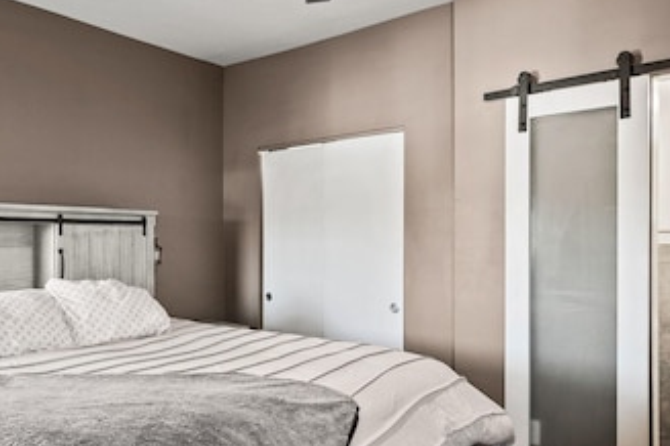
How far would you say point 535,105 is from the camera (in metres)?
3.50

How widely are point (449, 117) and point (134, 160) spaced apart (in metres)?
2.16

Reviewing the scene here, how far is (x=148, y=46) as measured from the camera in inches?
171

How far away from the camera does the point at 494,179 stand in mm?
3621

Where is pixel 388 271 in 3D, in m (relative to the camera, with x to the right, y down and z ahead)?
(0.33, 0.33, 4.06)

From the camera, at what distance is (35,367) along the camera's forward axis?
2.20 m

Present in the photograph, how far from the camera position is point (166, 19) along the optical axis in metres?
3.92

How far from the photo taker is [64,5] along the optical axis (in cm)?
359

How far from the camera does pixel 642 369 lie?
10.3 feet

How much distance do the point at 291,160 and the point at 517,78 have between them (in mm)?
1665

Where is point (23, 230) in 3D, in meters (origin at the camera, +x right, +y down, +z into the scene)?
(-1.85, 0.04, 3.32)

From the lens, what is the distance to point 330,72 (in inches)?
175

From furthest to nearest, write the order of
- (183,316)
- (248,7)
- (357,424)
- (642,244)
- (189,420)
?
1. (183,316)
2. (248,7)
3. (642,244)
4. (357,424)
5. (189,420)

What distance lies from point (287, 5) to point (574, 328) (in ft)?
8.21

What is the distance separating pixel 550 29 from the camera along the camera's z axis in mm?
3486

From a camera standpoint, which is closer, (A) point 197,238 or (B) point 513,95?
(B) point 513,95

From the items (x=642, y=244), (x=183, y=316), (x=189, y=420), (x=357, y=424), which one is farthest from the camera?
(x=183, y=316)

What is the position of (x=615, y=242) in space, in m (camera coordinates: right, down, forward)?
(1.37, 0.11, 3.27)

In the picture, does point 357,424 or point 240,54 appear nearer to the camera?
point 357,424

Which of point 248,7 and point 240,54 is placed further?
point 240,54

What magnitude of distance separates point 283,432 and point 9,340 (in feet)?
5.04

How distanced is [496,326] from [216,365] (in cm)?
185

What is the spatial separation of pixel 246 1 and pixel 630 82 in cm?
213
